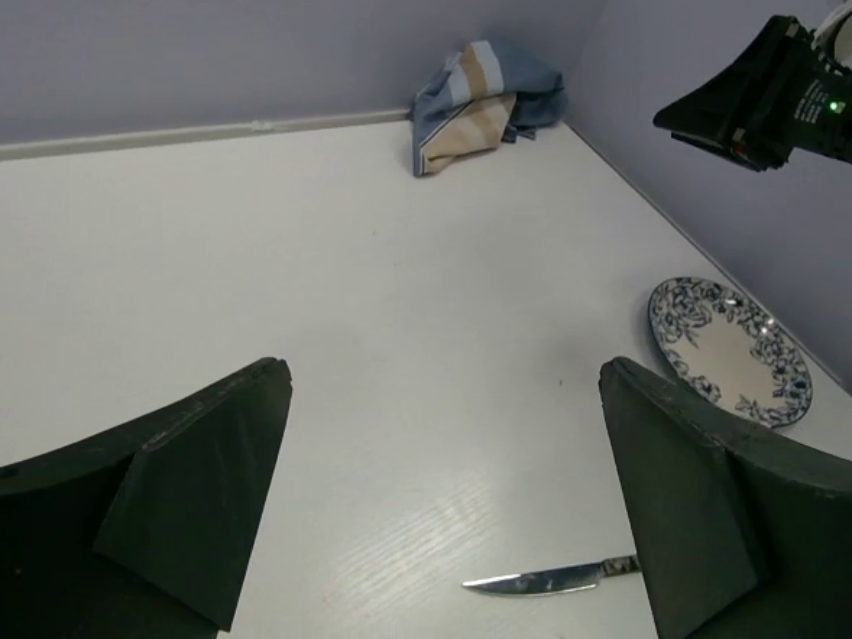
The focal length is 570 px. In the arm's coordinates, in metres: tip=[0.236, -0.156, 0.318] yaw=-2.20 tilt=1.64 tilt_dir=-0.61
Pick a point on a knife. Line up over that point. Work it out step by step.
Knife: at (567, 580)
Going straight down, the gripper lands at: (317, 635)
Gap right in the image ≈ 0.187 m
Gap up in the image ≈ 0.052 m
Image right, in the arm's axes = (cos(yaw), sin(yaw)) = (cos(-2.20), sin(-2.20)) = (-0.589, -0.808)
Image up, in the arm's axes = (-sin(yaw), cos(yaw)) = (0.808, -0.589)
Move = gap right · image right + gap up · image up = 0.187 · (-0.589, -0.808) + 0.052 · (0.808, -0.589) = (-0.068, -0.182) m
New position = tip + move = (0.236, -0.156) + (-0.068, -0.182) = (0.168, -0.338) m
Length of the move = √((-0.068)² + (-0.182)²) = 0.194 m
Lined up before moving (within 0.02 m)? 0.194 ≥ 0.02, so no
